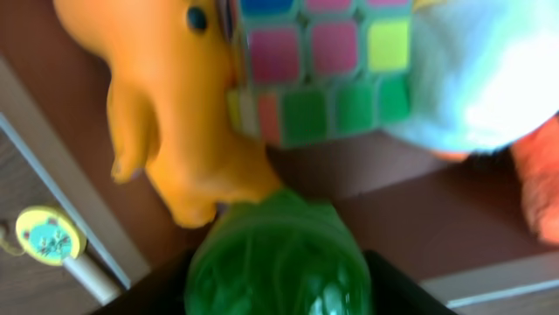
- If the left half of the photo were blacked out, could you still see the orange toy at (175, 115)?
- no
- In top-left-origin pixel coordinates, would checking whether the y of the cube at (323, 70) is below the y of the yellow disc at (48, 235) numerically return true?
- yes
- After img = np.flipud(img), which side of the white plush at (489, 70) is the cube at (323, 70) on, right or left?
- left
- Which wording, farther from or closer to, turns 'the yellow disc at (48, 235) is ___ the lens than the white plush at (489, 70)' into an incorrect statement?
- closer to
- Suppose both were swapped for identical balls at the same spots. Which ball would appear tinier, the orange toy at (175, 115) or the yellow disc at (48, 235)?
- the yellow disc
- If the gripper's lateral error is its position minus the white plush at (489, 70)'s, with leftward positive in the camera view, is that error negative or positive?
- positive
